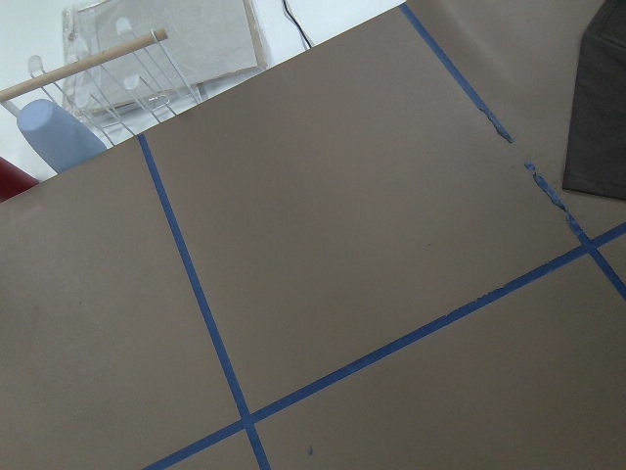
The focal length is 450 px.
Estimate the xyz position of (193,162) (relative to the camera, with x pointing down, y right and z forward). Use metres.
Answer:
(-0.099, -0.157, 0.594)

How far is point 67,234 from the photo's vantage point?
586 mm

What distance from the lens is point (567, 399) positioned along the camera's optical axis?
434mm

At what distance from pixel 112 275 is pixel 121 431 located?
0.589ft

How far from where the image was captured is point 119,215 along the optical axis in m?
0.58

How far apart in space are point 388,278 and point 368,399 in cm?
12.9

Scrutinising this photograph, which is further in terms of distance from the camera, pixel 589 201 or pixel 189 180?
pixel 189 180

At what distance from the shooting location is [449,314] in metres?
0.48

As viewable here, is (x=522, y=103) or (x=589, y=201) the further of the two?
(x=522, y=103)

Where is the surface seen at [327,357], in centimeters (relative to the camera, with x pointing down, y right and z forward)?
(12.7, 1.5, 48.3)

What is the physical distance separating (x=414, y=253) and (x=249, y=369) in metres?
0.22

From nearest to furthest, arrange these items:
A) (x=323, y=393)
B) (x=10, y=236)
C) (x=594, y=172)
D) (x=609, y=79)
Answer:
(x=323, y=393), (x=594, y=172), (x=609, y=79), (x=10, y=236)

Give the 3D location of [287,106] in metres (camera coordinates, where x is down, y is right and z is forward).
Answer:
(-0.174, -0.035, 0.601)

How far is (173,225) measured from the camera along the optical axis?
56.7cm

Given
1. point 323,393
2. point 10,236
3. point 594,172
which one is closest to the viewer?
point 323,393

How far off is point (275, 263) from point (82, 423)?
0.898ft

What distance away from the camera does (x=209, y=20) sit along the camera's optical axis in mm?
801

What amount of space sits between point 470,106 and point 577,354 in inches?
12.03

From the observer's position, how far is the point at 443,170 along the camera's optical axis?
1.754 feet

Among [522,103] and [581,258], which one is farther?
[522,103]

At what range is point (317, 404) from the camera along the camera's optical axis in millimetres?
469

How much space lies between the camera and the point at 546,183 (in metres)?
0.51

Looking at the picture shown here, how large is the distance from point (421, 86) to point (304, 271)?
0.28 metres
